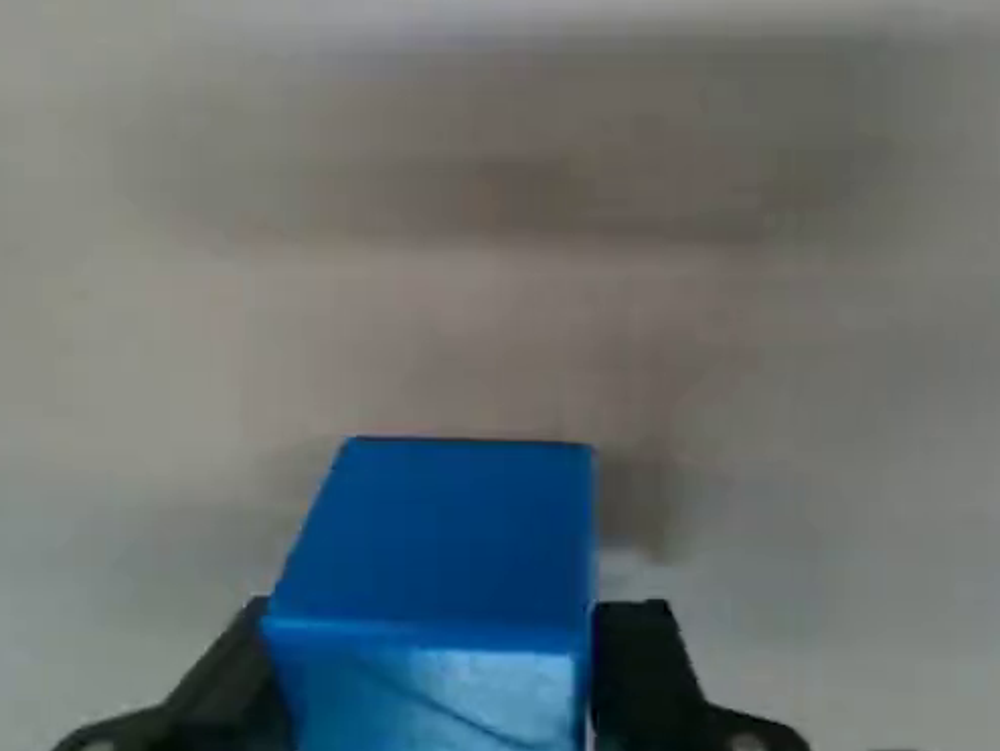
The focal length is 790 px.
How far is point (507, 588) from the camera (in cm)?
11.9
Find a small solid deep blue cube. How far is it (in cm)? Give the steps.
Position in the image: (428, 620)
Edge pixels: (264, 615), (590, 632)
Size in the image = sqrt((590 - 264)**2 + (632 - 615)**2) = 326 px
Actual size ~ 4.8 cm
Depth = focal length * actual size / size in the image = 790 * 4.8 / 326 = 11.6 cm
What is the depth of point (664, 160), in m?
0.128
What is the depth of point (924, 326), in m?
0.138
